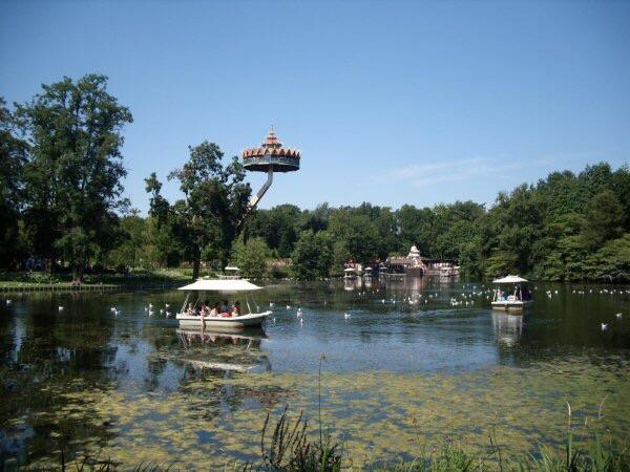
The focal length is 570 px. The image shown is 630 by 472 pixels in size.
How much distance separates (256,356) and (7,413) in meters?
10.9

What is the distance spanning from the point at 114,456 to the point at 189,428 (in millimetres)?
2330

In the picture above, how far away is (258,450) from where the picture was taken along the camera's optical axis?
42.7 feet

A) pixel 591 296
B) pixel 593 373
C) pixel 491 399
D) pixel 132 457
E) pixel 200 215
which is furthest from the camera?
pixel 200 215

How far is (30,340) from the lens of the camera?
27.6 metres

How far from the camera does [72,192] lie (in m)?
60.4

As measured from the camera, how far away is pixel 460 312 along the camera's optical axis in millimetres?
44406

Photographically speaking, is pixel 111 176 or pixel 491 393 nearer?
pixel 491 393

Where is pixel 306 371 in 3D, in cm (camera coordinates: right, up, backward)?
(-33, -509, -2150)

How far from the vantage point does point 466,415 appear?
619 inches

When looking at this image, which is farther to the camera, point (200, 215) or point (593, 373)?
point (200, 215)

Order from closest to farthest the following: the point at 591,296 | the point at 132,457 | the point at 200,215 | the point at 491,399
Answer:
the point at 132,457 < the point at 491,399 < the point at 591,296 < the point at 200,215

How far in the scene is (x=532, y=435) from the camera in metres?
14.1

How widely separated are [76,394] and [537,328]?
26.6 meters

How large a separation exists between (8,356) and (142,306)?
71.1ft

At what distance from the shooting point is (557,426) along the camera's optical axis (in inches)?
584

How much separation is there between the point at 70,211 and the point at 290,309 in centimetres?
3048

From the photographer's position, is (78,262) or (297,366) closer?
(297,366)

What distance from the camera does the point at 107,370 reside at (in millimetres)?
21234

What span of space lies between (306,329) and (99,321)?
1283 centimetres

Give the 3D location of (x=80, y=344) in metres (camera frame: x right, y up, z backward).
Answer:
(-10.97, -5.08, -26.86)

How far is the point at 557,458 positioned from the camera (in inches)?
314

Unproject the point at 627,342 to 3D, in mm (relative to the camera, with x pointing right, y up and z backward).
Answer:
(15565, -5310, -28625)
